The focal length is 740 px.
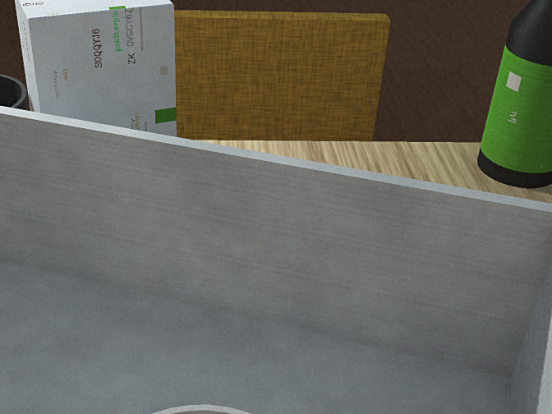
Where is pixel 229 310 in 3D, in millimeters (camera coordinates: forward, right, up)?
(468, -29, -66)

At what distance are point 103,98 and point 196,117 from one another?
4.876 feet

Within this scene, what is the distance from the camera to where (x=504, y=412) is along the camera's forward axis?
419 millimetres

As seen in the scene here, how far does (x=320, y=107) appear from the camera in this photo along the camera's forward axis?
1.984 metres

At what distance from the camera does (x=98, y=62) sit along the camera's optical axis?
481 mm

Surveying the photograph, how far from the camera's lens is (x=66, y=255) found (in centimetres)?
47.9

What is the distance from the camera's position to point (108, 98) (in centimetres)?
49.7

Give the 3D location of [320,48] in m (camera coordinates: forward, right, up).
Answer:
(1.889, 0.113, 0.403)

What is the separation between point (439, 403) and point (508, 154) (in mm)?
264

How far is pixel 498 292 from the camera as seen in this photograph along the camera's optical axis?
41.0 cm

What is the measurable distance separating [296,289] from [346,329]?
4.0 cm

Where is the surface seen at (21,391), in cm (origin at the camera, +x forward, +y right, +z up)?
(40.7, -14.2, -10.3)

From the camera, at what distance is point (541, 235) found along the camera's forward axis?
0.384 metres

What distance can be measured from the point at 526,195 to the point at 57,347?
15.33 inches

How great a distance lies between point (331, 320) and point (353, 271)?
0.042 metres

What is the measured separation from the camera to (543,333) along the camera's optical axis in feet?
1.230

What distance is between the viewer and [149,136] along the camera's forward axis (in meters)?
0.416

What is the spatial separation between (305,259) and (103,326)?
133mm
